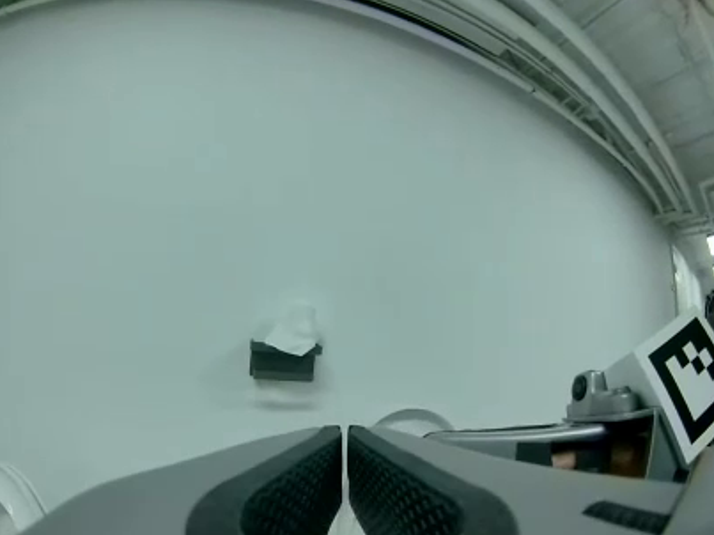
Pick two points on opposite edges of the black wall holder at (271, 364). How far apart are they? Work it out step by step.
True size ≈ 16.8 cm
Edges: (249, 360), (313, 363)
Size in the image = √((313 - 249)² + (363 - 360)²) = 64 px
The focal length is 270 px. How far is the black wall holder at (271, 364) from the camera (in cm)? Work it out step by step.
Depth = focal length · true size / size in the image = 270 · 16.8 / 64 = 70.9 cm
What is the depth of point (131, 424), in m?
0.554
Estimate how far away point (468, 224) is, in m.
0.921
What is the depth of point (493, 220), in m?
0.961
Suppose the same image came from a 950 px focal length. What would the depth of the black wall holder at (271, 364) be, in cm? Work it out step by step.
Depth = focal length · true size / size in the image = 950 · 16.8 / 64 = 249.4 cm
